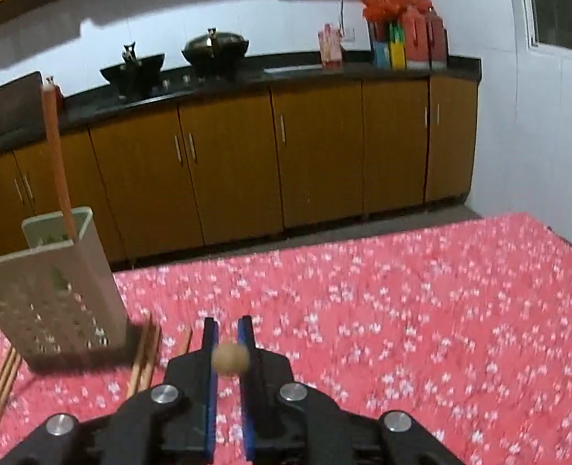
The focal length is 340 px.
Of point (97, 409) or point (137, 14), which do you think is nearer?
point (97, 409)

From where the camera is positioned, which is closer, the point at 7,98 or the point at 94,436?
the point at 94,436

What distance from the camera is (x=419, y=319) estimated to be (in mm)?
324

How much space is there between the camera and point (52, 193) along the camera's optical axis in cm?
120.3

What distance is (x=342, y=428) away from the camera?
0.219ft

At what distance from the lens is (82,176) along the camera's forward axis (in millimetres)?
1218

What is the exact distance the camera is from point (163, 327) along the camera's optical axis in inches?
12.89

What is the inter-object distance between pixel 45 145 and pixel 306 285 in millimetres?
1306

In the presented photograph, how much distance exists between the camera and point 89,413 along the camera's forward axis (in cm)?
22.6

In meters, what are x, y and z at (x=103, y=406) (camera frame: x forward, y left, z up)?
(0.234, 0.153, -0.153)

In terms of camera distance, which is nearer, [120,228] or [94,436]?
[94,436]

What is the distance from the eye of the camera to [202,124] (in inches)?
50.14

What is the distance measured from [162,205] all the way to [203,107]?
458 mm

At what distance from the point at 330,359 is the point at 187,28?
1.815 meters

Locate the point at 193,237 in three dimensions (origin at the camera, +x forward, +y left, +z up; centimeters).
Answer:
(149.9, 42.0, -2.2)

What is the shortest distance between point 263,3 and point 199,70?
0.614 meters

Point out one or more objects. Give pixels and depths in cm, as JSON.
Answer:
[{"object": "chopstick", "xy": [229, 357], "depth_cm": 8.8}, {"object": "bench", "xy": [421, 326], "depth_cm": 31.5}, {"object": "holder", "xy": [47, 287], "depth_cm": 21.9}]

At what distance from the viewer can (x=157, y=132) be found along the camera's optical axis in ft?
4.053
